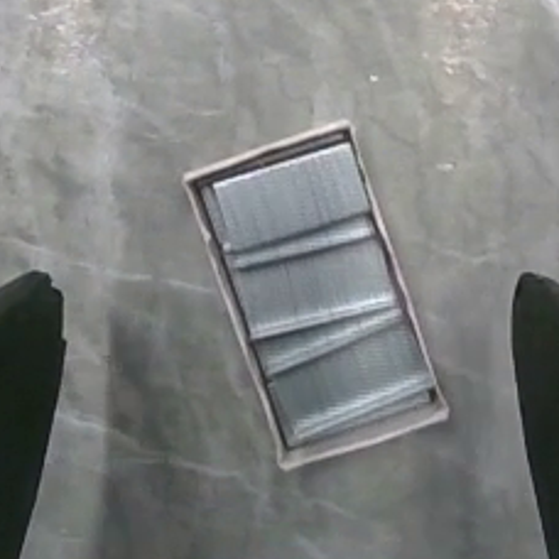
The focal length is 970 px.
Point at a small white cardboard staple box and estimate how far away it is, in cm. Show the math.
Pixel: (378, 432)
Edges: (265, 148), (367, 445)
Apparent size = √((367 − 265)² + (445 − 148)²) = 314 px
Real size ≈ 5.7 cm
Depth = focal length × real size ÷ apparent size = 970 × 5.7 ÷ 314 = 17.6 cm
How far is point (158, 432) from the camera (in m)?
0.18
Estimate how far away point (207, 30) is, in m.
0.17
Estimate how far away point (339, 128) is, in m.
0.17
